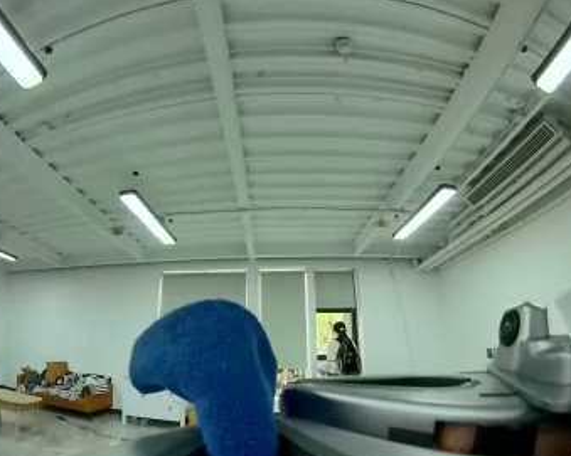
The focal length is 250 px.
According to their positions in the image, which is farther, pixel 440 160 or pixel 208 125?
pixel 440 160

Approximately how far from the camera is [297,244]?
14.039 ft

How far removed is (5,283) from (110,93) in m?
5.058

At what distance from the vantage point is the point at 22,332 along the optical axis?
9.779 feet

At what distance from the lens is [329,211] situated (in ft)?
11.293

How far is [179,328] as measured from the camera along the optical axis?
0.083 metres

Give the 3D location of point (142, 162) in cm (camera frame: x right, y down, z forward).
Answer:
(-135.7, -70.2, 230.8)

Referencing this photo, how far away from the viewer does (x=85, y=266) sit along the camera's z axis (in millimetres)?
3796

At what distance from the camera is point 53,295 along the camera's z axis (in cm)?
343.8

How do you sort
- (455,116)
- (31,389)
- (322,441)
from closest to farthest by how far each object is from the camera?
(322,441), (455,116), (31,389)

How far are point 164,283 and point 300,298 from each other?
2411 millimetres

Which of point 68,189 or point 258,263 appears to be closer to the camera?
point 68,189

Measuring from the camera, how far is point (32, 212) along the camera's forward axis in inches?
100.31

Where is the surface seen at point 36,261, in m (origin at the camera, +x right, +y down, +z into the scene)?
(-4.707, 0.353, 3.528)

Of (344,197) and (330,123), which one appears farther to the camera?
(344,197)

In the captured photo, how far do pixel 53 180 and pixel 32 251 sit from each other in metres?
2.363

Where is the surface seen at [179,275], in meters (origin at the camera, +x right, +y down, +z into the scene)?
(-1.853, 0.779, 4.176)

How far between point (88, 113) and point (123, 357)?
356.8 cm

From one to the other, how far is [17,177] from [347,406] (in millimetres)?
3556

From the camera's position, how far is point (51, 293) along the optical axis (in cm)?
344.6

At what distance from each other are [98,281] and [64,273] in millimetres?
812

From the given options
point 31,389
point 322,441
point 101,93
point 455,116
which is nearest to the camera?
point 322,441

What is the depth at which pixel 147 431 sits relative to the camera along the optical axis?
234.1 centimetres
